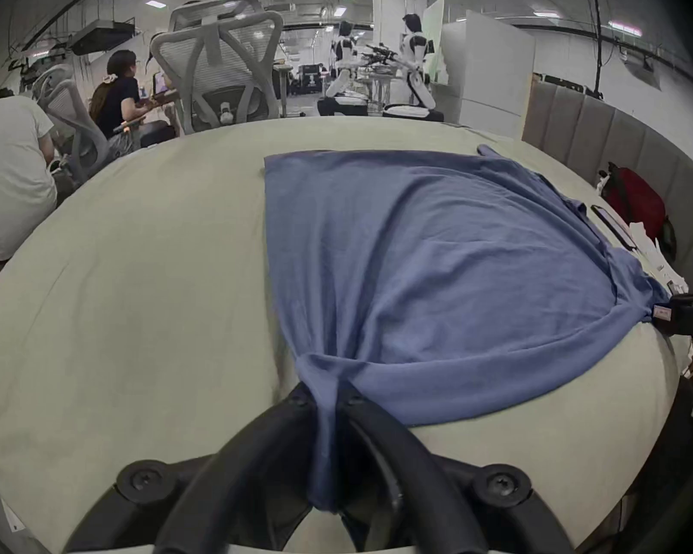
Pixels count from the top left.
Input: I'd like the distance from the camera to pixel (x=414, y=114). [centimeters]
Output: 227.9 cm or so.
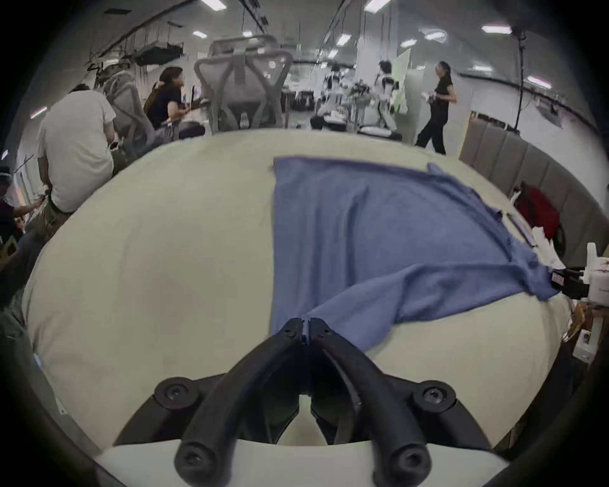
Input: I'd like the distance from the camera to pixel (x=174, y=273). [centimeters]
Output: 16.9 cm or so.
